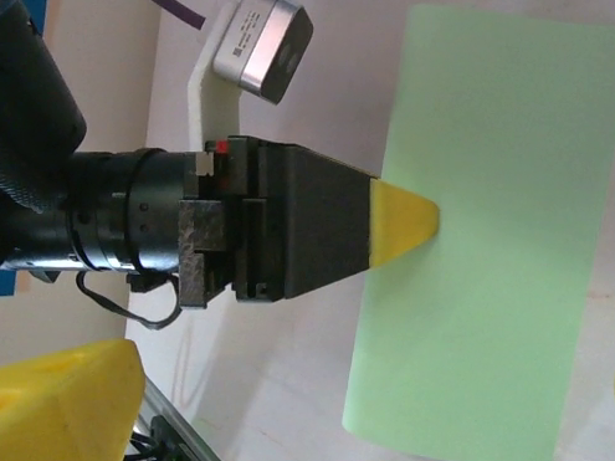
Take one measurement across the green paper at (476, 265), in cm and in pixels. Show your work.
Real span: about 22.5 cm
Opposite edges: (439, 457), (524, 18)
Span in the image = sqrt((524 - 439)^2 + (457 - 18)^2) = 447 px
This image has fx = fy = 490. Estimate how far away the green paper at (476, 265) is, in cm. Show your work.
Distance from the camera = focal length * real span / span in the image = 490 * 22.5 / 447 = 24.7 cm
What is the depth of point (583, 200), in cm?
20.7
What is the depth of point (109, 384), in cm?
8.4
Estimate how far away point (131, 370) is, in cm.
9.1
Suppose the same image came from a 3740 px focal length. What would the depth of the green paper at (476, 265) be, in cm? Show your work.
Distance from the camera = focal length * real span / span in the image = 3740 * 22.5 / 447 = 188.3 cm
